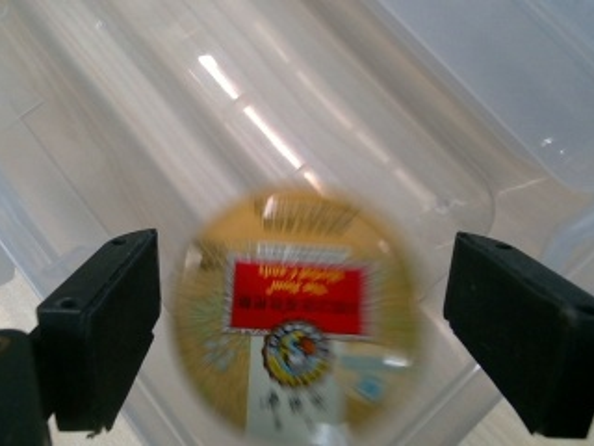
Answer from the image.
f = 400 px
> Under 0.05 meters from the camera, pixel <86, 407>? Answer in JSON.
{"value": false}
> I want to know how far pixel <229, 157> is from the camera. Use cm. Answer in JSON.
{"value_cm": 21.9}
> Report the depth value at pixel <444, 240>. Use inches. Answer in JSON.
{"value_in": 8.8}
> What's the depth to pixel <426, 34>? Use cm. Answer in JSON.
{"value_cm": 24.7}
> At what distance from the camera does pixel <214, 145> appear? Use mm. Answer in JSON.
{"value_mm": 220}
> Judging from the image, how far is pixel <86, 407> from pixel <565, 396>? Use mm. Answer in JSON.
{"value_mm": 76}
